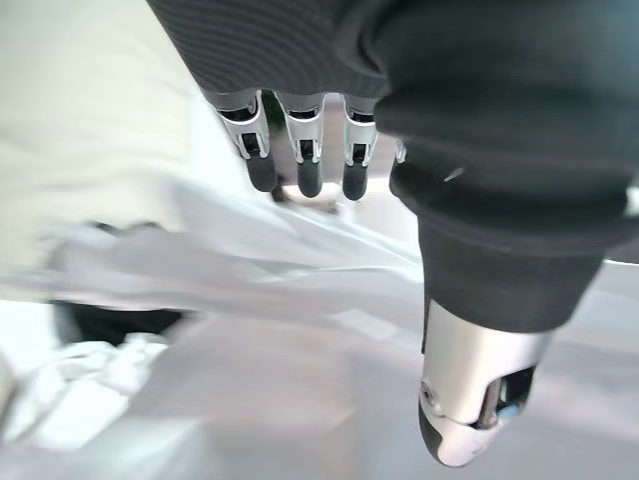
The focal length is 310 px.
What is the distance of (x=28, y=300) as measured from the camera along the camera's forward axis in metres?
0.35

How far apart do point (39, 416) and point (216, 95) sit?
388mm

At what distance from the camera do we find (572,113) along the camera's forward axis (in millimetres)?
43

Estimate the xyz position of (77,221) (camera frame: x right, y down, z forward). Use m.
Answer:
(-0.350, -0.045, 0.423)

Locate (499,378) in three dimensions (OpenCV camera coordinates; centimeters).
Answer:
(3.7, 2.7, 7.0)

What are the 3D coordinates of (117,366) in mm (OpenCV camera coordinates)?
(-262, 135, 376)

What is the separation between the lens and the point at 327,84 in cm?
7.7

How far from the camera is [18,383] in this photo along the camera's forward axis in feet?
1.04

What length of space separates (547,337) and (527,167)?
3.7cm

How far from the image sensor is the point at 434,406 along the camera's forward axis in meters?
0.08

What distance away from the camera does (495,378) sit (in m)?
0.07

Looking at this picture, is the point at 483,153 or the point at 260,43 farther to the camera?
the point at 260,43

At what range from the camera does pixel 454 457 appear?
0.09 m

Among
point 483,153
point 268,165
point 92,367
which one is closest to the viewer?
point 483,153

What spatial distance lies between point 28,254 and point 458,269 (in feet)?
1.58

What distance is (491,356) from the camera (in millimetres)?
66

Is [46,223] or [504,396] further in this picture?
[46,223]

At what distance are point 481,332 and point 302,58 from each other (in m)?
0.07

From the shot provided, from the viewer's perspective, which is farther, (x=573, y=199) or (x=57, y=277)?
(x=57, y=277)

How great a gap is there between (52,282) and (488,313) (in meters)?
0.48

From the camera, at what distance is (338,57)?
66 mm

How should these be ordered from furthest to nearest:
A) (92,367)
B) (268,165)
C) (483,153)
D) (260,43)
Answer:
(92,367), (268,165), (260,43), (483,153)

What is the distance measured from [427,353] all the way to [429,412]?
0.70 inches
